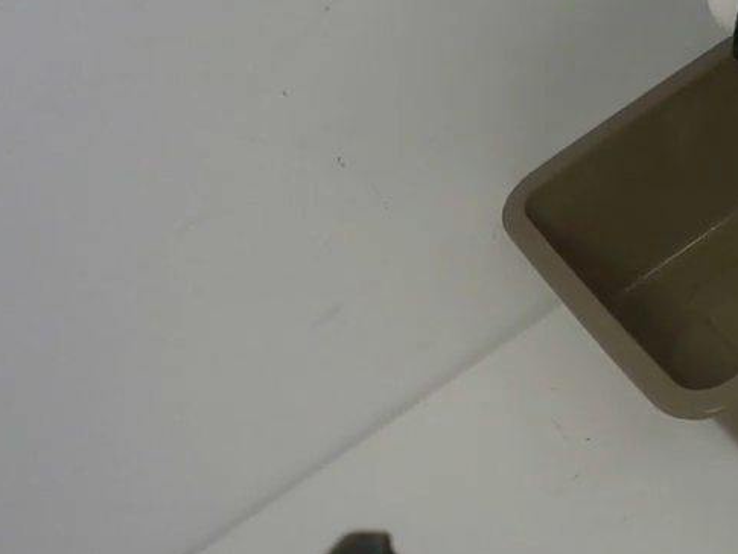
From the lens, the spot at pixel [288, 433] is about 31.5in away.
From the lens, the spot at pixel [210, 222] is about 28.2in away.
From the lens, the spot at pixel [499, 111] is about 29.1in away.
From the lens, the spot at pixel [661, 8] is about 29.1in away.
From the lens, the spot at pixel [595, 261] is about 30.5in away.
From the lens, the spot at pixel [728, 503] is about 25.8in away.
